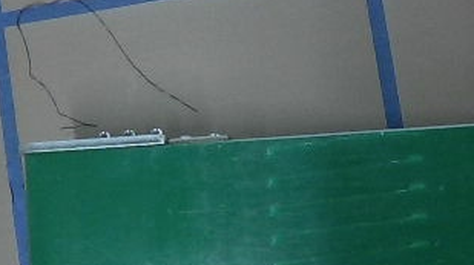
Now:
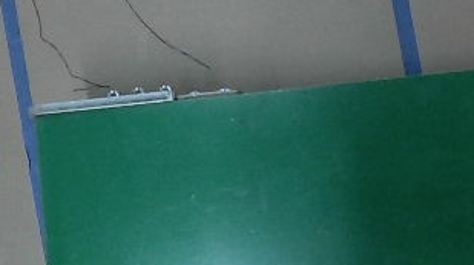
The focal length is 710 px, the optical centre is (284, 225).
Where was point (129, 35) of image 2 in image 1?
[119, 77]
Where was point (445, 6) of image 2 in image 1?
[426, 63]
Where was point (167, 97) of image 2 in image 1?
[159, 140]
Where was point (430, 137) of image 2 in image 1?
[413, 187]
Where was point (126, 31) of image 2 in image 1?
[116, 72]
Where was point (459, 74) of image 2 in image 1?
[441, 129]
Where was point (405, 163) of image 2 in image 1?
[389, 211]
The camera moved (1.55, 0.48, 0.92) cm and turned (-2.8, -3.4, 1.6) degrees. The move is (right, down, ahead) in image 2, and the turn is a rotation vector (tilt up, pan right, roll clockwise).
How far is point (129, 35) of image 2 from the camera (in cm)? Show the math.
Same point in image 1: (119, 77)
Lens distortion: small
With the camera's turn undone = (119, 77) rotated by (2.8, 3.4, -1.6) degrees = (157, 47)
Parallax in x = 157 − 129 = 28 px
Pixels from centre = 157 − 284 = -127 px
Depth = (focal length × move right − pixels from centre × move ahead) ÷ parallax = (710 × 1.55 − (-127) × 0.92) ÷ 28 = (1100.5 − (-116.84)) ÷ 28 = 1217.34 ÷ 28 = 43.5 cm
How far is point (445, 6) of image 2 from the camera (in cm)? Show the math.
Same point in image 1: (426, 63)
Lens distortion: small
With the camera's turn undone = (426, 63) rotated by (2.8, 3.4, -1.6) degrees = (467, 19)
Parallax in x = 467 − 445 = 22 px
Pixels from centre = 467 − 284 = 183 px
Depth = (focal length × move right − pixels from centre × move ahead) ÷ parallax = (710 × 1.55 − 183 × 0.92) ÷ 22 = (1100.5 − 168.36) ÷ 22 = 932.14 ÷ 22 = 42.4 cm
